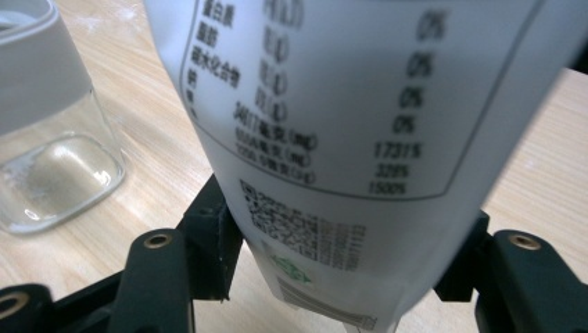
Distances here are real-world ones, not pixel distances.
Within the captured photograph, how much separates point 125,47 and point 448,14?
34.5cm

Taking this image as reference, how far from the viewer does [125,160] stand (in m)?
0.208

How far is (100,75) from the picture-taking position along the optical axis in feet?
0.883

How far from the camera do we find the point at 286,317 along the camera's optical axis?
0.154 m

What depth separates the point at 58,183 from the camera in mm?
188

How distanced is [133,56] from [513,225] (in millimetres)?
357

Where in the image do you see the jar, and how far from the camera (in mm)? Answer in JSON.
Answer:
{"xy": [49, 132], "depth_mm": 201}

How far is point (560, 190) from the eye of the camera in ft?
0.781

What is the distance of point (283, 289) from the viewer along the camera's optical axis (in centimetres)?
8.5

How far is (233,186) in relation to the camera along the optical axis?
62mm

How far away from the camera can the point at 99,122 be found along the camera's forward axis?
8.80 inches

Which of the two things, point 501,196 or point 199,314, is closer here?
point 199,314

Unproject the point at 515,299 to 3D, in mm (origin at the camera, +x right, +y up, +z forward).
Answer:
(41, -24, 55)

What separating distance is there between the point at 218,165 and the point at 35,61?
4.48 inches

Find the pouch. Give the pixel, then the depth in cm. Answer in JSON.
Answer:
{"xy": [361, 132], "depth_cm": 4.2}

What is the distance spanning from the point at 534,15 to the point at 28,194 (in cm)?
23.9

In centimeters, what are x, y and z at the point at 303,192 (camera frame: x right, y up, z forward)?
(0.2, -0.4, 5.2)

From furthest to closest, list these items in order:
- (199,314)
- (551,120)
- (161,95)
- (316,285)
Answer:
(551,120), (161,95), (199,314), (316,285)

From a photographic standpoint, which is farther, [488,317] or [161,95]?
[161,95]
